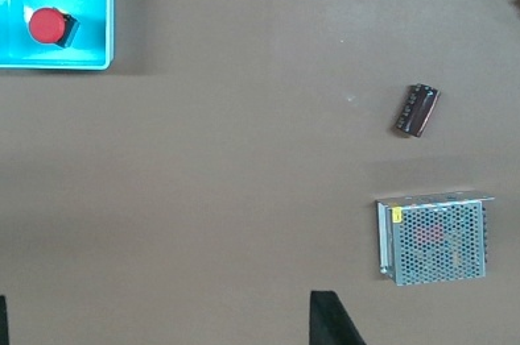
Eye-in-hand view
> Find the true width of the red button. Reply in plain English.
Around 38 mm across.
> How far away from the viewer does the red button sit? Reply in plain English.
Close to 544 mm.
